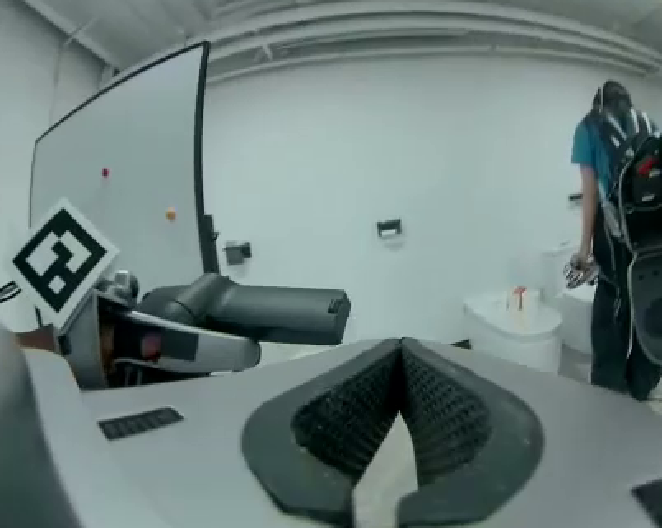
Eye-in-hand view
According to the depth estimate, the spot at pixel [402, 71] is 159 cm from the camera.
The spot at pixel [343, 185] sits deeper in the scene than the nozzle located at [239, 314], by 156 cm.
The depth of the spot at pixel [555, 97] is 135 cm.
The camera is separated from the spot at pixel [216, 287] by 25 cm.
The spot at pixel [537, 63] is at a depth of 132 cm.
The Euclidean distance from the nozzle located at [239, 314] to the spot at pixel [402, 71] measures 218 cm.
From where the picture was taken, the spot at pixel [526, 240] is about 161 cm away.
